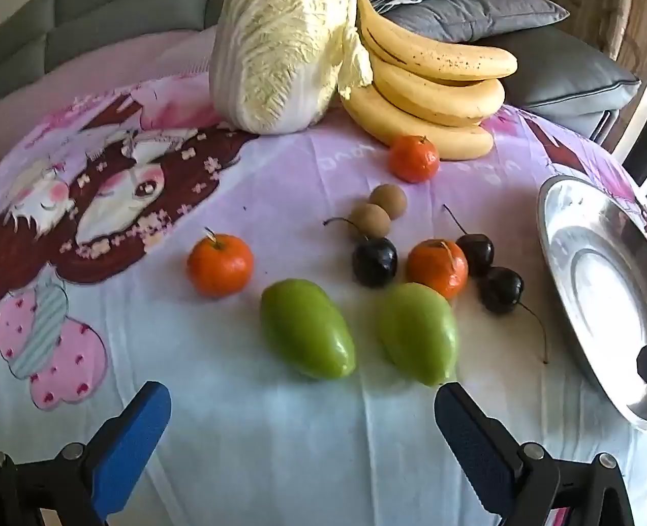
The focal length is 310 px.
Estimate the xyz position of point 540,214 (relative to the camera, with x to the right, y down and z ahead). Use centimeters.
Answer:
(16.0, -4.0, 18.8)

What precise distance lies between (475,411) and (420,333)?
0.061 meters

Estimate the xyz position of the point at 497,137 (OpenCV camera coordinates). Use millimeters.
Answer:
(207, -153, 307)

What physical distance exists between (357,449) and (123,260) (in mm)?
187

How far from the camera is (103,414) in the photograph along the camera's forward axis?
12.3cm

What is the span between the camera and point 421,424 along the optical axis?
5.27 inches

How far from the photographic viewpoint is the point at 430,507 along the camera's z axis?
109 mm

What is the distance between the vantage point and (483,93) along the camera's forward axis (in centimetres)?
24.3

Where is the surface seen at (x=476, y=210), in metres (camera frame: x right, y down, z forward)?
(0.123, -0.044, 0.226)

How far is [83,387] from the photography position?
130 millimetres

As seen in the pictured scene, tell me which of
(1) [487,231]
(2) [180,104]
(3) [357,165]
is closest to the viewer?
(1) [487,231]

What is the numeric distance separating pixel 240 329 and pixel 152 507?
10.9cm

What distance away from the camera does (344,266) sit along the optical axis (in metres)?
0.187

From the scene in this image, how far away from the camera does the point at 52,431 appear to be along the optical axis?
10.9 cm

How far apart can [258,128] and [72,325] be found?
0.705 ft

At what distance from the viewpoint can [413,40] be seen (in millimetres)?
208

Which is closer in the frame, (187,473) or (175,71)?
(187,473)

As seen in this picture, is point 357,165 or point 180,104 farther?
point 180,104

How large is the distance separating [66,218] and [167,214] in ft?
0.369

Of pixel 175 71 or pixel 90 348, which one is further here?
pixel 175 71

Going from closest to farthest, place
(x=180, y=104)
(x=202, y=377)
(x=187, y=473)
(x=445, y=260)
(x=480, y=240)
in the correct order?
(x=187, y=473), (x=202, y=377), (x=445, y=260), (x=480, y=240), (x=180, y=104)

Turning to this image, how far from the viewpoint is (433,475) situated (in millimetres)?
118

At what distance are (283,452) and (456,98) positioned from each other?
29.2 cm
